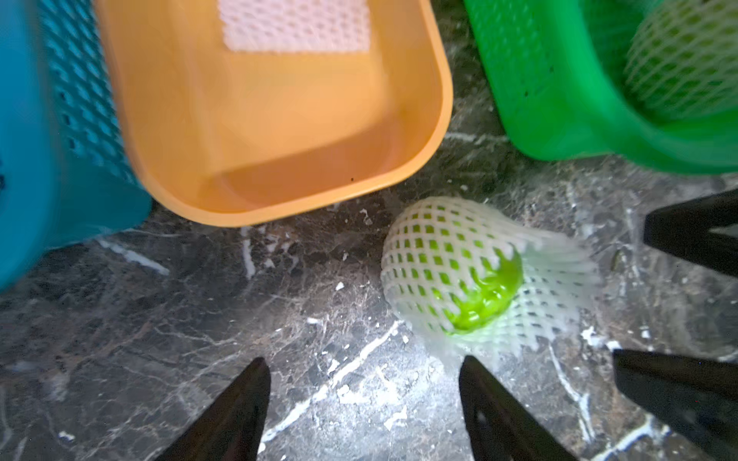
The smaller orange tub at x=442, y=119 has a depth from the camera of 13.3 centimeters.
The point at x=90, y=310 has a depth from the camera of 17.0 centimeters.
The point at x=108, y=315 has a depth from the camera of 17.0 centimeters.
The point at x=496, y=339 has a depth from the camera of 14.3 centimeters.
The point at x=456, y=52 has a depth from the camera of 21.1 centimeters.
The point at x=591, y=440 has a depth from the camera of 19.2 centimeters.
